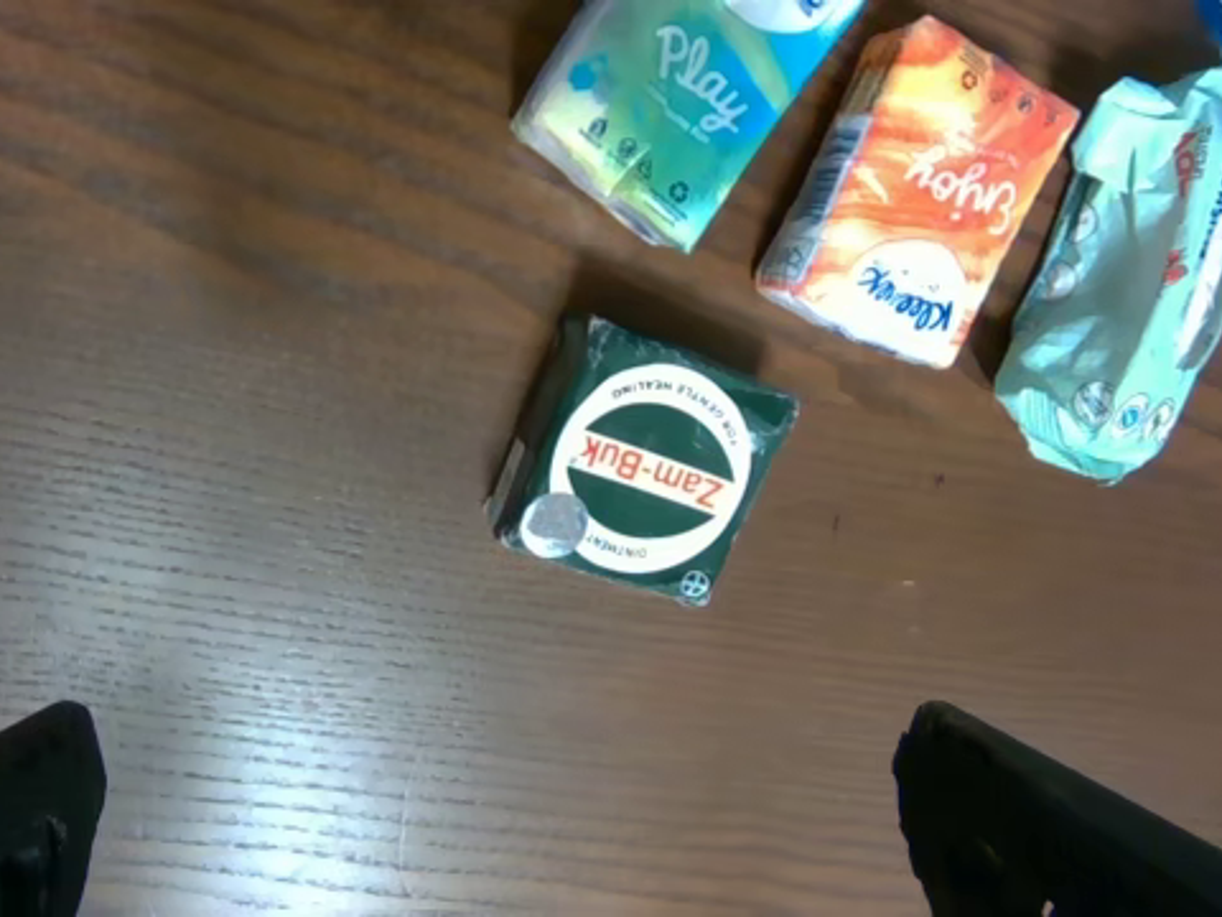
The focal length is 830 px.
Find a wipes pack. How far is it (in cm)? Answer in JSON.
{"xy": [1129, 266], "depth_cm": 23.3}
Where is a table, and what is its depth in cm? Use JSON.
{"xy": [57, 383], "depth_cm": 19.7}
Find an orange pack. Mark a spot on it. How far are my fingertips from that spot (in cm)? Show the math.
Where the fingertips would meet: pixel (483, 753), depth ≈ 9.5 cm
Orange pack: pixel (917, 189), depth ≈ 20.4 cm
Ahead = object depth - fingertip depth = 20.4 - 9.5 = 10.9 cm
Right of the fingertips ≈ 10.7 cm
Down from the fingertips ≈ -10.1 cm
Straight-line distance = sqrt(ahead^2 + right^2 + down^2) = sqrt(10.9^2 + 10.7^2 + (-10.1)^2) = 18.3 cm
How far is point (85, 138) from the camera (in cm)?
18.7
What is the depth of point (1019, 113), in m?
0.20
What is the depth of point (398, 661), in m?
0.23
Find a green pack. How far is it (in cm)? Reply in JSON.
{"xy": [678, 105], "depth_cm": 18.3}
